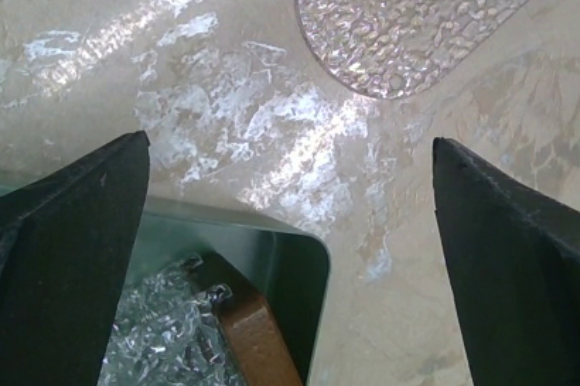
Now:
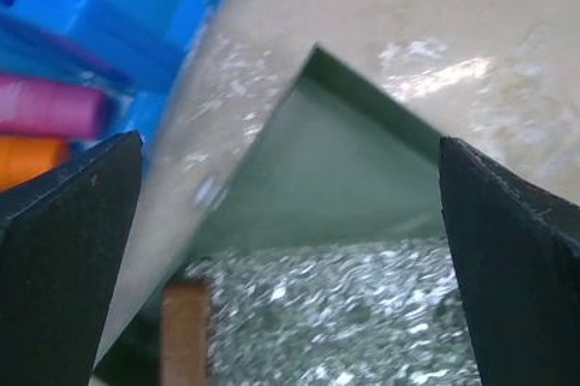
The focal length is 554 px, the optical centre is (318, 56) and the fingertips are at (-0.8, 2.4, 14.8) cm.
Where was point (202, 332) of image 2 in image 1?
out of view
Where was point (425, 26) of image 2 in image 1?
[39, 15]
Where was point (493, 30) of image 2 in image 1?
out of view
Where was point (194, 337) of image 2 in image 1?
out of view
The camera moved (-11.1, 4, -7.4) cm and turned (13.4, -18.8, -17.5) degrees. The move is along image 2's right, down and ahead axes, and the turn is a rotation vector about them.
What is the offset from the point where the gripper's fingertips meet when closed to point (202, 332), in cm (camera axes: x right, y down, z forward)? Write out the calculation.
In image 1: out of view, so can't triangulate
Depth ≈ 22.8 cm
Right of the camera ≈ -4.9 cm
Down from the camera ≈ 11.5 cm
Offset = (right, down, depth) − fingertips = (-4.9, 11.5, 22.8) − (-0.8, 2.4, 14.8) = (-4.1, 9.1, 8.0) cm
Would closing now pinch that exact spot? no
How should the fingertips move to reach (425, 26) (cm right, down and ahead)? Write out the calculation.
In image 1: (39, 15)
Lens distortion: small
Without the rotation = (39, 15) rotated by (-13.4, 18.8, 17.5) degrees = (243, 94)
Shift in x = 243 − 425 = -182 px
Pixels from centre = 243 − 318 = -75 px
Depth = (focal length × move right − pixels from centre × move ahead) / shift = (554 × (-11.1) − (-75) × (-7.4)) / (-182) = (-6149.4 − 555) / (-182) = -6704.4 / (-182) = 36.8 cm
Right of the camera = (x − centre x) × depth / focal length = (425 − 318) × 36.8 / 554 = 7.1 cm
Down from the camera = (y − centre y) × depth / focal length = (26 − 56) × 36.8 / 554 = -2.0 cm
Offset = (right, down, depth) − fingertips = (7.1, -2.0, 36.8) − (-0.8, 2.4, 14.8) = (7.9, -4.4, 22.0) cm
Would closing now pinch that exact spot? no
